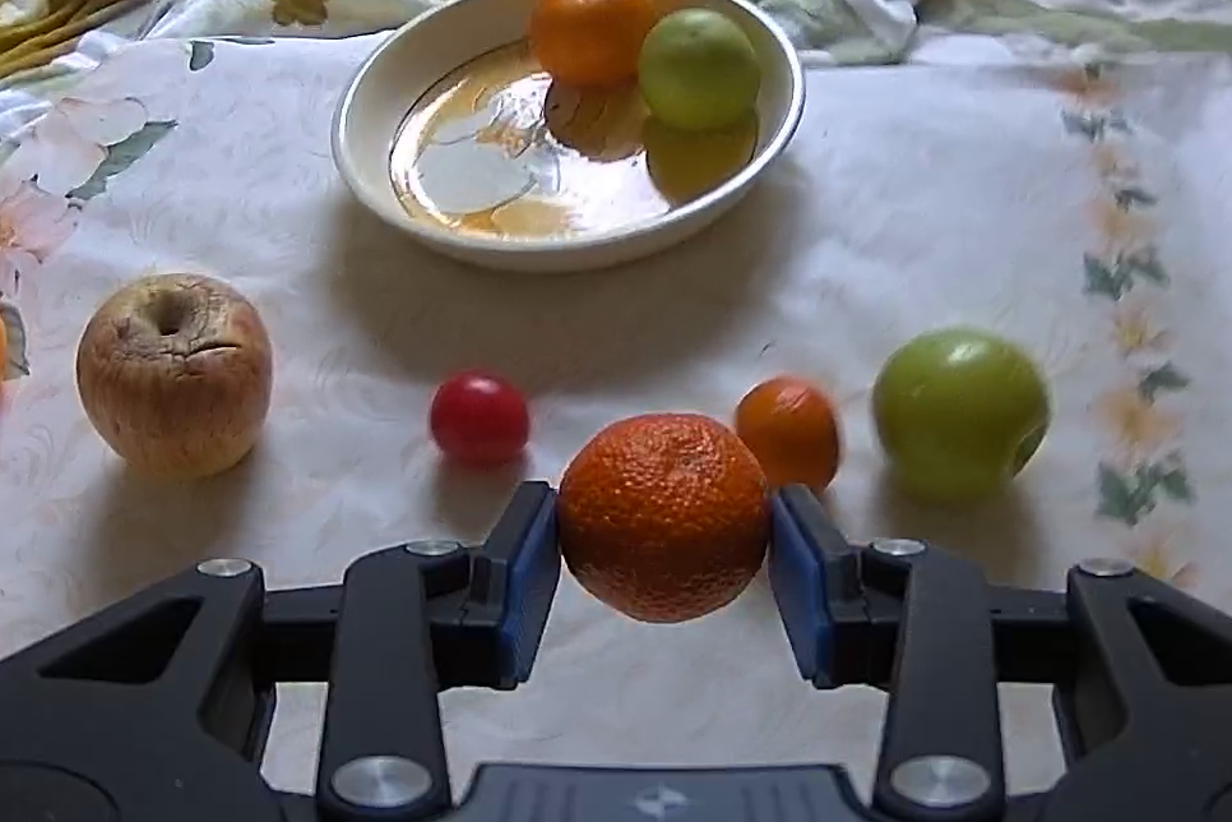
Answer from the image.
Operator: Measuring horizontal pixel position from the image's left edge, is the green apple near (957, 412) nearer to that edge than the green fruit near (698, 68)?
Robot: no
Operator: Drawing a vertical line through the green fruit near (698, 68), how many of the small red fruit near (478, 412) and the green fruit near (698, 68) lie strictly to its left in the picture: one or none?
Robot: one
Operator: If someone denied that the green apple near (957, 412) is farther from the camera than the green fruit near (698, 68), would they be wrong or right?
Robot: right
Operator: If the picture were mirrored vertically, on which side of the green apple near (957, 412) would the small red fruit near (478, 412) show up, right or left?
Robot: left
